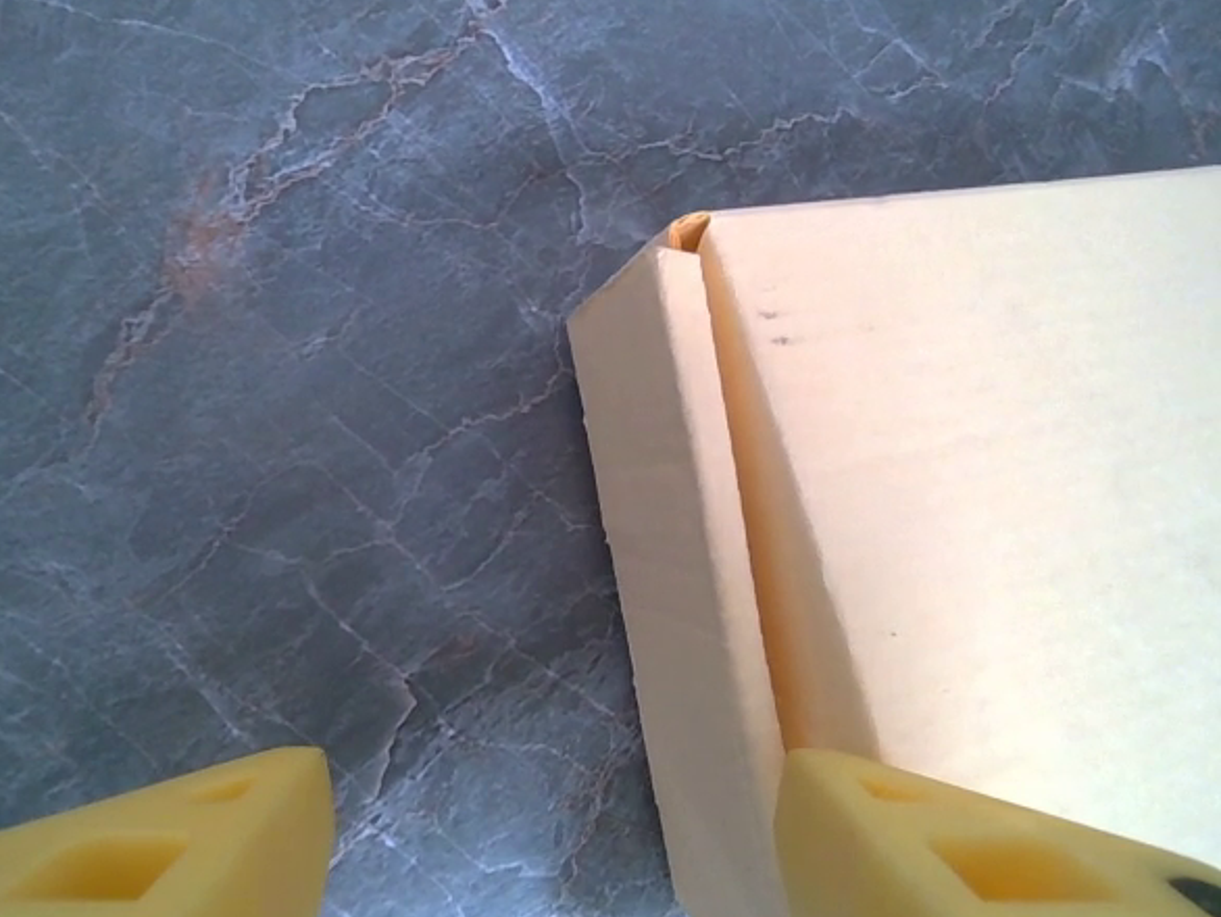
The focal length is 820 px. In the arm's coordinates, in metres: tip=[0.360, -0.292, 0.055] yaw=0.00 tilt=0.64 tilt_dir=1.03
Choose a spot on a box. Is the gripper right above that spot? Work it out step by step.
Box: pixel (972, 461)
Spot straight below the gripper: (468, 720)
Error right in the picture ≈ 0.056 m
Error up in the picture ≈ 0.038 m
Picture right, in the arm's axes = (cos(yaw), sin(yaw)) = (cos(0.00), sin(0.00)) = (1.000, 0.000)
Picture up, in the arm's axes = (-sin(yaw), cos(yaw)) = (0.000, 1.000)
Move = error right · picture right + error up · picture up = 0.056 · (1.000, 0.000) + 0.038 · (0.000, 1.000) = (0.056, 0.038) m
New position = tip + move = (0.360, -0.292) + (0.056, 0.038) = (0.416, -0.254) m
Length of the move = √(0.056² + 0.038²) = 0.068 m
Lined up (within 0.02 m)? 0.068 ≥ 0.02, so no
